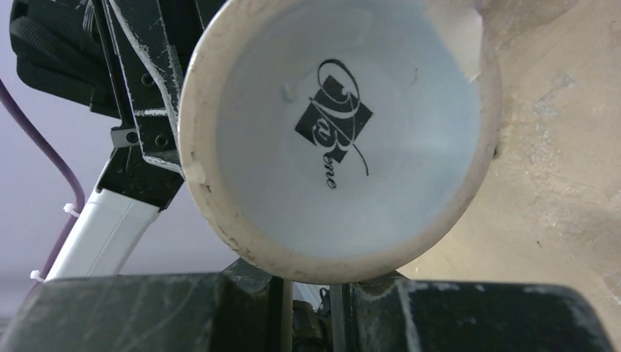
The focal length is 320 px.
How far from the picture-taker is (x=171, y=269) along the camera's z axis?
71.2 centimetres

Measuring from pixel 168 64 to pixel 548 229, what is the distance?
407mm

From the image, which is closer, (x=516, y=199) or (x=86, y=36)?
(x=86, y=36)

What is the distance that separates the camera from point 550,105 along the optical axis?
0.389 metres

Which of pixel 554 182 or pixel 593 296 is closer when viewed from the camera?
pixel 593 296

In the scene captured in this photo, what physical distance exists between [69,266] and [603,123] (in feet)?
1.827

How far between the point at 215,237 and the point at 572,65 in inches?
27.37

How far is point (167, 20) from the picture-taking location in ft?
0.455

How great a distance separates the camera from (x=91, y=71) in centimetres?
21.2

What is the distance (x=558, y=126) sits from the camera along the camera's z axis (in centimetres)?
37.5

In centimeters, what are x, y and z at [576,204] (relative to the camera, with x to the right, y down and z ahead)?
(28.2, 2.6, 34.0)

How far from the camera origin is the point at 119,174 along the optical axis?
24.9cm

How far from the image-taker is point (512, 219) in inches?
15.48

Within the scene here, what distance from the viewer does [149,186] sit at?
10.21 inches

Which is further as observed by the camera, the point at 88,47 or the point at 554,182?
the point at 554,182

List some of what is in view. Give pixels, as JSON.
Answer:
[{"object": "mug", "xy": [337, 133]}]

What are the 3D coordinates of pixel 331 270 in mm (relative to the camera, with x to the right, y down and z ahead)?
(3, 21, 72)

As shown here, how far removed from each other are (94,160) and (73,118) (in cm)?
8.6
